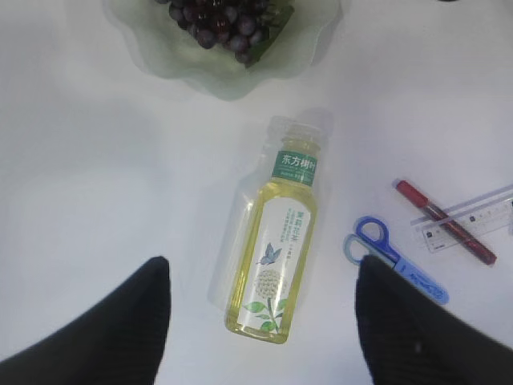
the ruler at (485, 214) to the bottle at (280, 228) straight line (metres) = 0.232
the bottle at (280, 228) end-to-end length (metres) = 0.220
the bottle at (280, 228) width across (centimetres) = 5.7
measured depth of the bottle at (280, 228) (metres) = 0.355
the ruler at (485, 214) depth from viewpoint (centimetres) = 42.3
